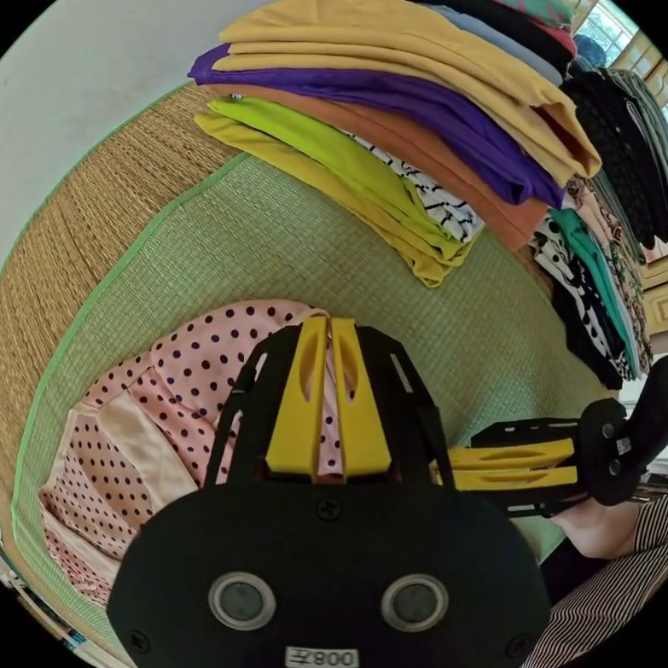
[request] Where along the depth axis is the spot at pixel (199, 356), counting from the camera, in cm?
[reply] Close to 16.5cm.
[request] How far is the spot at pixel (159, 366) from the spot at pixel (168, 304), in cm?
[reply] Approximately 5.7cm.
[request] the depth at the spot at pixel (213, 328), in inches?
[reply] Looks like 6.6in.
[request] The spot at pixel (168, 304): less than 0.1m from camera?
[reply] No.
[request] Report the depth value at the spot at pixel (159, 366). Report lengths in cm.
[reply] Somewhere near 15.8cm.
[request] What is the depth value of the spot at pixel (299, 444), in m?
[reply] The depth is 0.067m.
